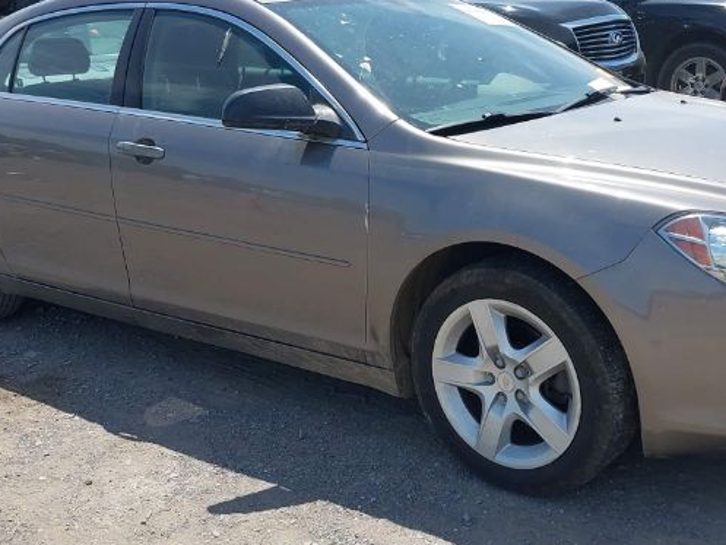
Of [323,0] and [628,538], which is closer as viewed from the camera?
[628,538]

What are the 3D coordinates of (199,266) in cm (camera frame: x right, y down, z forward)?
(-62, -2, 427)

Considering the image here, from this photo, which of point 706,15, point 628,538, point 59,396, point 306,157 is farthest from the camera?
point 706,15

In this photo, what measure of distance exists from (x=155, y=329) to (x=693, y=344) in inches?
92.9

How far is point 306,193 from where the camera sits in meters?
3.86

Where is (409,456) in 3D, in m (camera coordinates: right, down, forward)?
(0.17, 0.65, 3.91)

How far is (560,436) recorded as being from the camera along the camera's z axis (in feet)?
11.1

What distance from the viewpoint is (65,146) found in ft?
15.4

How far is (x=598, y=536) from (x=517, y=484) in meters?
0.33

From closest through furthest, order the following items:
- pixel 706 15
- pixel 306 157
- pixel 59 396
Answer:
pixel 306 157
pixel 59 396
pixel 706 15

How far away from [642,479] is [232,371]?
1.93m

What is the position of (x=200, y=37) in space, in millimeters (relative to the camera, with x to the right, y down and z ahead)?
(-637, -926, 4370)

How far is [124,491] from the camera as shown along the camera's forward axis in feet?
12.6

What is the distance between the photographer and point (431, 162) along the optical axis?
11.8ft

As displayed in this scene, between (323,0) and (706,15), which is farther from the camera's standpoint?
(706,15)

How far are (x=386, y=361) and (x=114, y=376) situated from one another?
156 centimetres

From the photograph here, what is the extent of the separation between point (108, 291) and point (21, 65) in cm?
124

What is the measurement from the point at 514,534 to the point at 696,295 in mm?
907

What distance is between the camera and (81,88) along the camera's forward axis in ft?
15.8

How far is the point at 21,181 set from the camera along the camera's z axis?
494 cm

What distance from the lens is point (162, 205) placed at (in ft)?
14.2

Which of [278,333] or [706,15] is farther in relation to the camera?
[706,15]

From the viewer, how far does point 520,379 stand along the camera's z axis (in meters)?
3.46
